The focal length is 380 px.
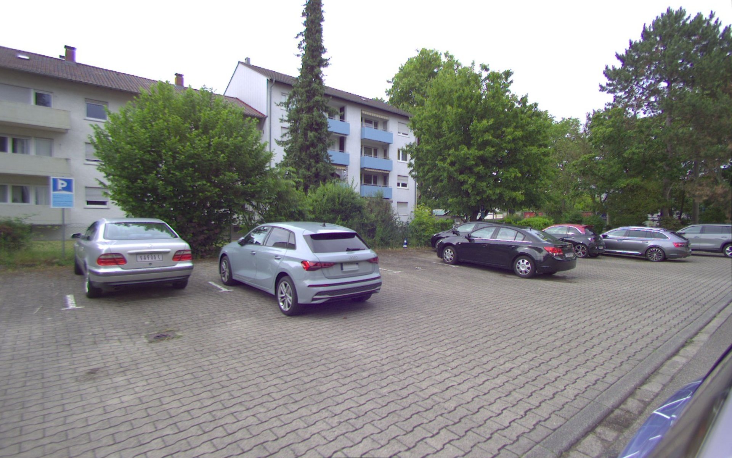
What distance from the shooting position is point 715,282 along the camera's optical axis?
1010 cm

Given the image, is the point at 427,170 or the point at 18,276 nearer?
the point at 18,276

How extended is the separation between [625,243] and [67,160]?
30852 mm

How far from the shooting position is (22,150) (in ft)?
75.2

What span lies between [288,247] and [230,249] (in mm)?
2289

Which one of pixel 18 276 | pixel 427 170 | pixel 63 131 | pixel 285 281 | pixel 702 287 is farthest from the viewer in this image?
pixel 63 131

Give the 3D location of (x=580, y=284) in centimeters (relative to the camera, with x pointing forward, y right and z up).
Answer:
(946, 549, -144)

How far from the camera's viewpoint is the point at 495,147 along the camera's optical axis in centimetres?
1949

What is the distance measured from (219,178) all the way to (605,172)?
27488mm

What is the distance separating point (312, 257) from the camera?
19.5 ft

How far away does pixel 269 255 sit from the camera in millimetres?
6706

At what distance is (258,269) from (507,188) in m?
16.5

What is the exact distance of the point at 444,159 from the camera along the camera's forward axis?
20542mm

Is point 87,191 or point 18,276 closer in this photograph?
point 18,276

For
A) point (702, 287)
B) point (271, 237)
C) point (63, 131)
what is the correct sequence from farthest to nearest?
point (63, 131) → point (702, 287) → point (271, 237)

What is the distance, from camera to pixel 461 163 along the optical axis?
20011 mm

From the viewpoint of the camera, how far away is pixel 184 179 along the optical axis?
10667 millimetres

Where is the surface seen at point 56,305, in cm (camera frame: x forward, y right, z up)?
(618, -498, -127)

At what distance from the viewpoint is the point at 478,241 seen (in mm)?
12192

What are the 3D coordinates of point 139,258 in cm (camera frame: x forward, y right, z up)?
(656, -384, -56)

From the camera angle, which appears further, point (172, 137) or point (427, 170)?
point (427, 170)

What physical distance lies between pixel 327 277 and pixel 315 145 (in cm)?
1787

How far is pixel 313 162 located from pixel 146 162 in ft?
40.5
